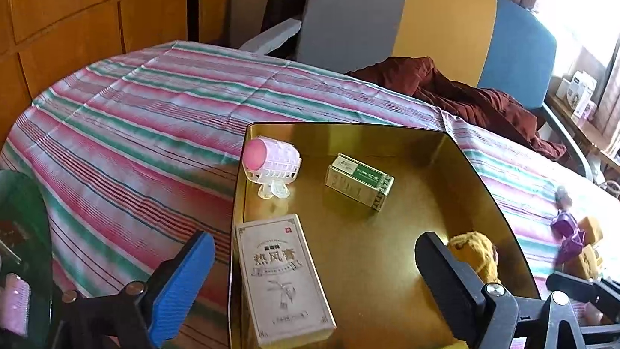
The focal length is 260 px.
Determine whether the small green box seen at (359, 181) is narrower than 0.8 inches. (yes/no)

no

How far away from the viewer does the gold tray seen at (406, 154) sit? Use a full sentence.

The distance between the camera and the gold tray seen at (406, 154) comes out to 14.3 inches.

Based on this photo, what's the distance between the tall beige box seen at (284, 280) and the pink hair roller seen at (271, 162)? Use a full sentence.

As the crow flies, the tall beige box seen at (284, 280) to the pink hair roller seen at (271, 162) is 4.7 inches.

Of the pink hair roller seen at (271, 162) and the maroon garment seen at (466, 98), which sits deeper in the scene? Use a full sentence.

Of the pair the pink hair roller seen at (271, 162) and the maroon garment seen at (466, 98), the one farther out is the maroon garment.

